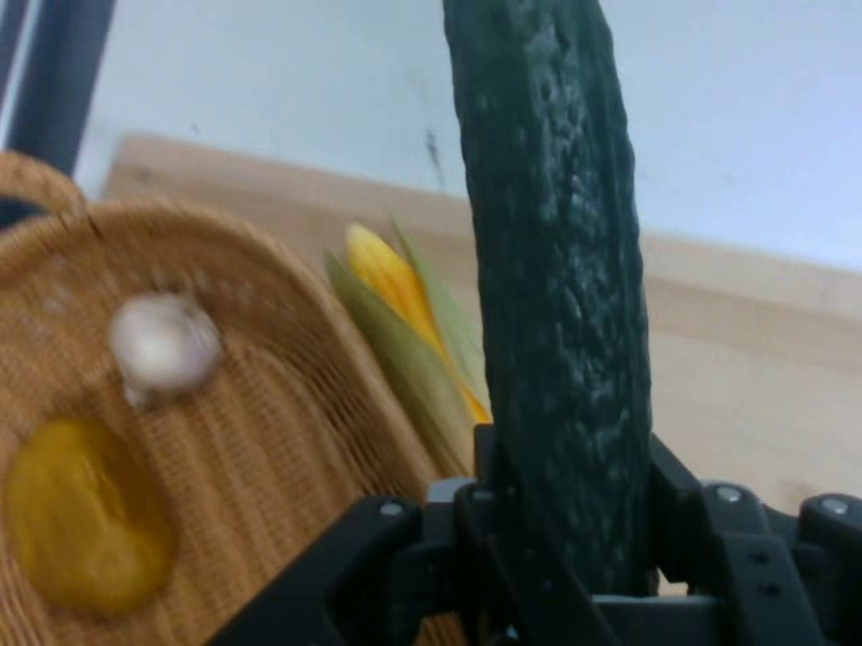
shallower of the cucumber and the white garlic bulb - The cucumber.
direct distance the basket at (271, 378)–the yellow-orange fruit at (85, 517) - 0.096 meters.
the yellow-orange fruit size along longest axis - 0.087 meters.
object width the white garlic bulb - 0.045 meters.
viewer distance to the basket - 0.381 meters.
